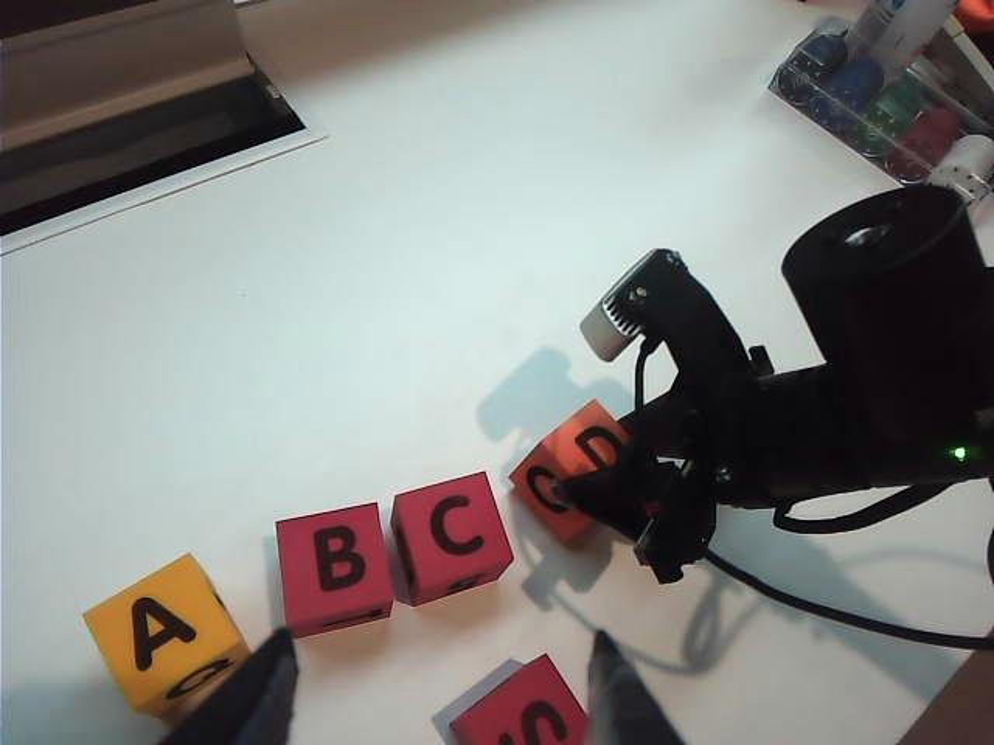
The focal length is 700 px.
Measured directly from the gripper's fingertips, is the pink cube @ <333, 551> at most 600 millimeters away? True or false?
True
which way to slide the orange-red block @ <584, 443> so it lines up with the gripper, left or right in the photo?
Left
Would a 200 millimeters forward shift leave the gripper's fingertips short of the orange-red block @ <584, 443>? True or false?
True
